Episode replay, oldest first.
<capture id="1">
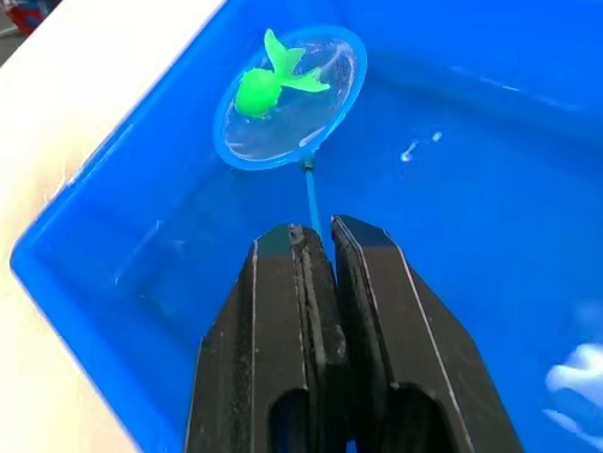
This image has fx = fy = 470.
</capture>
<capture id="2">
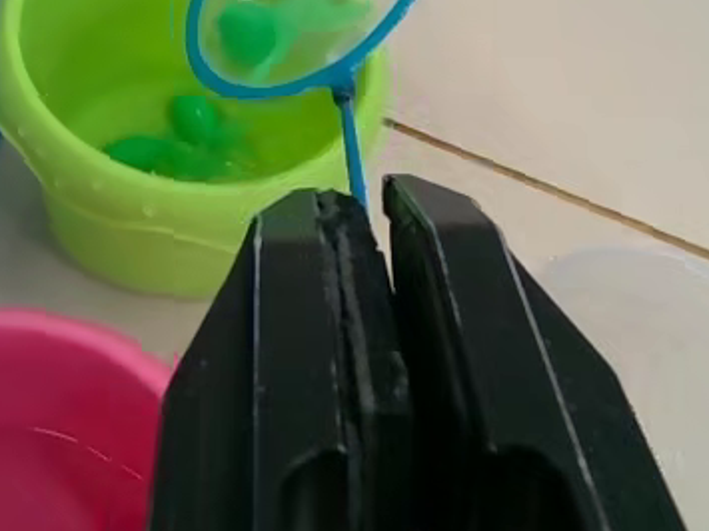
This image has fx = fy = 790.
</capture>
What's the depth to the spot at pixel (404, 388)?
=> approximately 6.5 centimeters
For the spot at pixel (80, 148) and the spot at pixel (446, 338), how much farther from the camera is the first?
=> approximately 12.3 centimeters
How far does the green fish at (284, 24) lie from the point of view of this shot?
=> approximately 19.9 centimeters
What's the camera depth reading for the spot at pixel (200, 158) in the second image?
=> approximately 25.6 centimeters
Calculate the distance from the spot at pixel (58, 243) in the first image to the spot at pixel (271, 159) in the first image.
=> approximately 11.7 centimeters
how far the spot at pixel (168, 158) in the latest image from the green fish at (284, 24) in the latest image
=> approximately 7.4 centimeters
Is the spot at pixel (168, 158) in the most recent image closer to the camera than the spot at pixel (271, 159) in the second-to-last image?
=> no
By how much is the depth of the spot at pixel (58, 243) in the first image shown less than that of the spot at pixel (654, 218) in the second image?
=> 11.3 centimeters
